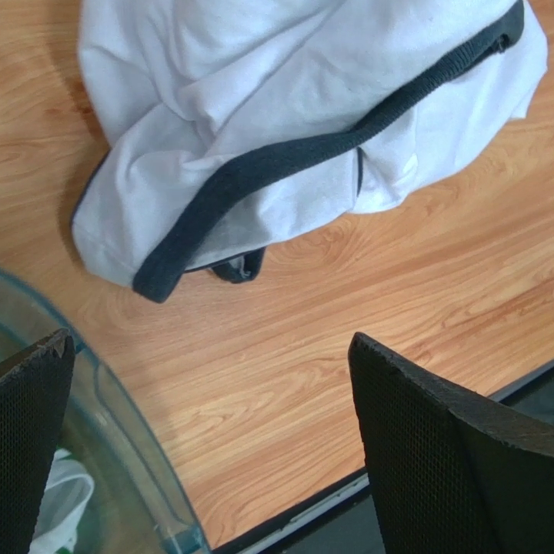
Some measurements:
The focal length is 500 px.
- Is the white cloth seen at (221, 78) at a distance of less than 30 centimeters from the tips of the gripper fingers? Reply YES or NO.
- YES.
